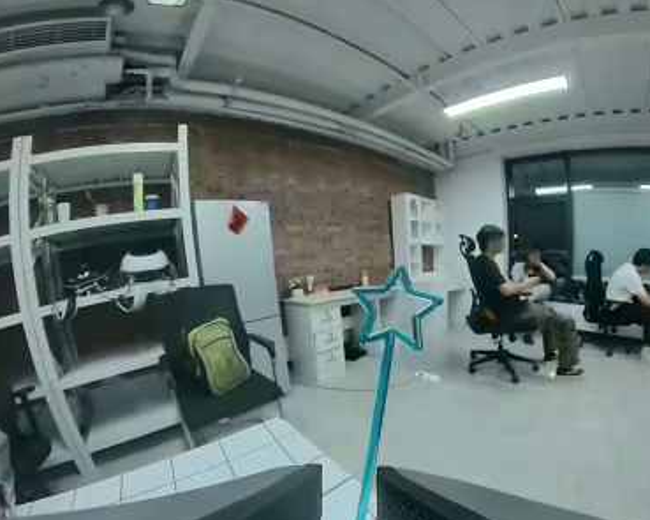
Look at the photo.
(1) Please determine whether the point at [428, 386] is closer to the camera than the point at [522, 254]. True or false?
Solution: true
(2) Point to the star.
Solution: [395, 311]
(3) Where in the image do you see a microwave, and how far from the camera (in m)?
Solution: microwave not visible
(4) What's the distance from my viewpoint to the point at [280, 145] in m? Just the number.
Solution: 2.67
